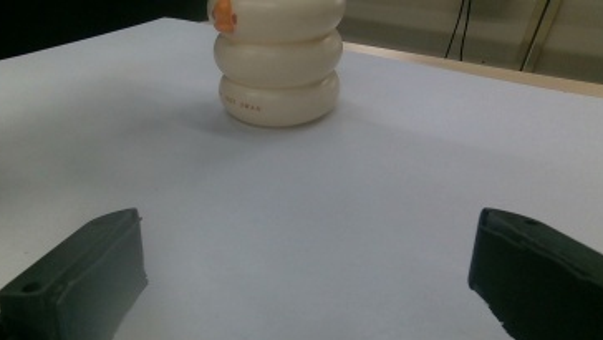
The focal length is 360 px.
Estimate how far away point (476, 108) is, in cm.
30.3
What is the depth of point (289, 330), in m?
0.150
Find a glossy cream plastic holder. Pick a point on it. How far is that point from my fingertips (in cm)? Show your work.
Where the fingertips would meet: pixel (301, 219), depth ~ 11.2 cm
Glossy cream plastic holder: pixel (279, 40), depth ~ 24.5 cm
Ahead = object depth - fingertip depth = 24.5 - 11.2 = 13.3 cm
Right of the fingertips ~ -0.4 cm
Down from the fingertips ~ -11.4 cm
Distance = sqrt(ahead**2 + right**2 + down**2) = sqrt(13.3**2 + (-0.4)**2 + (-11.4)**2) = 17.5 cm
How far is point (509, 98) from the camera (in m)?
0.316
